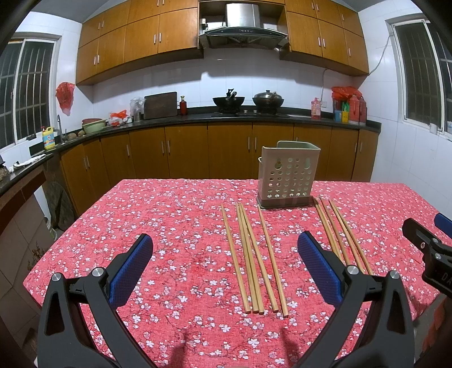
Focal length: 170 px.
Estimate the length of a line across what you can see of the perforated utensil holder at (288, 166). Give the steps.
Physical span ≈ 15.6 cm
Edges: (287, 207), (289, 140)
Span in the image = √((289 − 287)² + (207 − 140)²) = 67 px
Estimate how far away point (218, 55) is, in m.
1.600
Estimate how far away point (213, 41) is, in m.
1.343
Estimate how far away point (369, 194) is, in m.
0.427
